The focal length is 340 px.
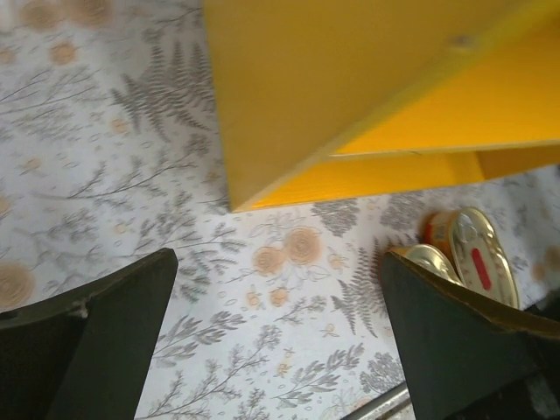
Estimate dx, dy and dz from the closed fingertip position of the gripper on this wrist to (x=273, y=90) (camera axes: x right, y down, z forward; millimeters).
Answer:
(-1, -88, 39)

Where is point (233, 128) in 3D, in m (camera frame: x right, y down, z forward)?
(-0.042, -0.074, 0.292)

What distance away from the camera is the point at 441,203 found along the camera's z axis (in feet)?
1.404

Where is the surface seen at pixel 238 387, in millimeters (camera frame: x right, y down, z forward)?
(-41, 163, 319)

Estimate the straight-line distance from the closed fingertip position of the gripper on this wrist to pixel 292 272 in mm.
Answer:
207

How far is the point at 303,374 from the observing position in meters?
0.341

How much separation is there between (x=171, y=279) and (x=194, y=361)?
19.6 cm

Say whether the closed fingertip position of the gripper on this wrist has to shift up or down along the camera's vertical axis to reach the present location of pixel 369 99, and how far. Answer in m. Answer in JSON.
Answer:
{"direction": "up", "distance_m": 0.056}

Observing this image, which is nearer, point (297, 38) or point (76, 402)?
point (76, 402)

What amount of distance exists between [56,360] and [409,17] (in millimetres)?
119

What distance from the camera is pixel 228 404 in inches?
12.36

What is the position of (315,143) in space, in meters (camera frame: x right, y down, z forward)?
(0.015, -0.031, 0.149)

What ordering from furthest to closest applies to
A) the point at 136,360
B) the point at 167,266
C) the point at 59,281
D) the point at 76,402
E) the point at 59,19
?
the point at 59,19 → the point at 59,281 → the point at 167,266 → the point at 136,360 → the point at 76,402

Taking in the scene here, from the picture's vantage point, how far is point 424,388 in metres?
0.102

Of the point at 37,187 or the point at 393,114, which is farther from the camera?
the point at 37,187

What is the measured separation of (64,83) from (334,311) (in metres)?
0.341

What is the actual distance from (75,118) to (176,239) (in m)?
0.141

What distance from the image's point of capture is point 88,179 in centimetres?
30.0

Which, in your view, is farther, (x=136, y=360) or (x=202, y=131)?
(x=202, y=131)

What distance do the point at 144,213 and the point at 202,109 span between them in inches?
4.68

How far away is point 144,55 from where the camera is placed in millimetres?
331

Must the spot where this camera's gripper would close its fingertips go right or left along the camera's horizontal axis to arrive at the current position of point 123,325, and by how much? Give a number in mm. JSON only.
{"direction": "left", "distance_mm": 45}

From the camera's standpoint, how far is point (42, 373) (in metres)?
0.069

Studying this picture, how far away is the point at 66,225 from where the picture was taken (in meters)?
0.290

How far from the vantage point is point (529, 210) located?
479 mm

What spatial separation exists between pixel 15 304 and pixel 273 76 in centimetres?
27.1

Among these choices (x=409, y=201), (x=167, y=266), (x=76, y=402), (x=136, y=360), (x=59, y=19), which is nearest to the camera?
(x=76, y=402)
